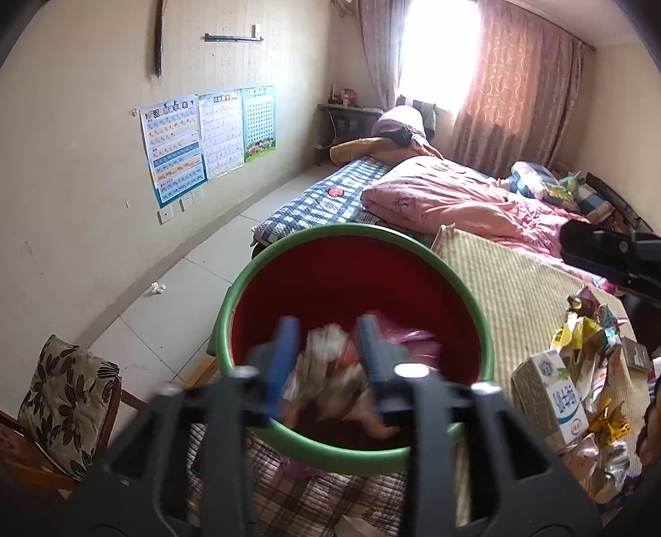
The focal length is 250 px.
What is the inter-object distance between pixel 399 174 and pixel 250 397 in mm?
1123

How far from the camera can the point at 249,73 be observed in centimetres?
134.0

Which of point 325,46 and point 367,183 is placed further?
point 325,46

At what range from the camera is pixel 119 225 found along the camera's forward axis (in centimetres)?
95.4

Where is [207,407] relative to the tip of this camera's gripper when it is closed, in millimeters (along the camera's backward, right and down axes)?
(65, -39, 13)

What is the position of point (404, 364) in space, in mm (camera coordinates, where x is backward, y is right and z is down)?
(-78, 25, 35)

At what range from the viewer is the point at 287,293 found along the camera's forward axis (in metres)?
0.277

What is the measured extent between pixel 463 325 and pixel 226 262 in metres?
1.438

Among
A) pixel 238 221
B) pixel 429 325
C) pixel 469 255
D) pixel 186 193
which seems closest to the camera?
pixel 429 325

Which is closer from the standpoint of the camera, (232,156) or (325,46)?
(232,156)

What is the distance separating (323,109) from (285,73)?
824mm

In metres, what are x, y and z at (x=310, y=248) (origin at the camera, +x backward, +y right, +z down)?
(-0.270, -0.020, -0.012)

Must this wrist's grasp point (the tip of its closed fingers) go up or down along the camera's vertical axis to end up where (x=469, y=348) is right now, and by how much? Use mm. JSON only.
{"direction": "down", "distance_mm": 48}

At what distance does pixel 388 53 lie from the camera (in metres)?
1.933

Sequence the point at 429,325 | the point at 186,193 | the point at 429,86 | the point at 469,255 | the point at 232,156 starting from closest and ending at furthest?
the point at 429,325 → the point at 469,255 → the point at 186,193 → the point at 232,156 → the point at 429,86

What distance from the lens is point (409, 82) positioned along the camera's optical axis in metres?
2.124

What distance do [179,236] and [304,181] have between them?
136.2 centimetres

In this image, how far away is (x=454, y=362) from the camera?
21.6 cm

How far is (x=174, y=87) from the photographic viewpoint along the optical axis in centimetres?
91.8

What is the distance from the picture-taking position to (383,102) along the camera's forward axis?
230.8 centimetres

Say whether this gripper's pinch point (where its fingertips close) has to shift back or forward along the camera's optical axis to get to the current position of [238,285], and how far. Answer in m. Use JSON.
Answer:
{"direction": "forward", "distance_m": 0.079}

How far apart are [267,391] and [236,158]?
1840 millimetres

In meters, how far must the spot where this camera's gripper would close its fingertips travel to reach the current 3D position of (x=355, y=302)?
0.190

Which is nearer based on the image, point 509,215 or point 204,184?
point 509,215

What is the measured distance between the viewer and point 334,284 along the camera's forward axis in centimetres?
30.2

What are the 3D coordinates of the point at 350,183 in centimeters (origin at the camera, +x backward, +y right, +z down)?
(-127.0, 11.3, -39.2)

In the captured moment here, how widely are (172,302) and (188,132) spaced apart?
961mm
